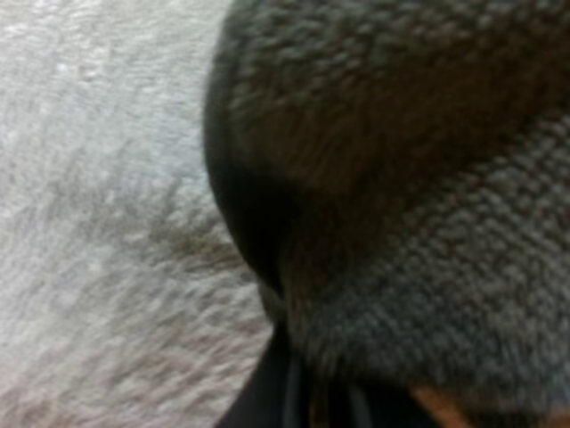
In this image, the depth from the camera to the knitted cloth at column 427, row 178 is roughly 10.1 centimetres.
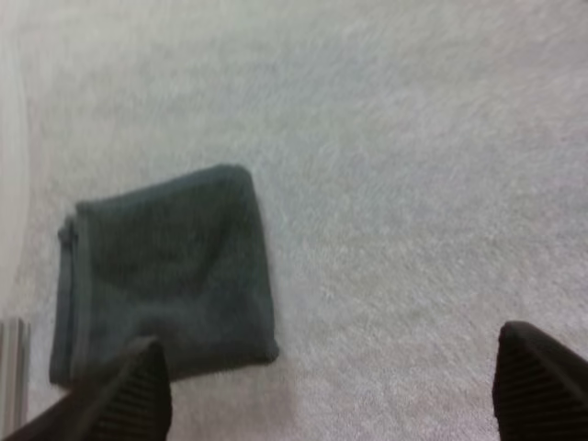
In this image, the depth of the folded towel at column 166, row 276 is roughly 40.1 centimetres.
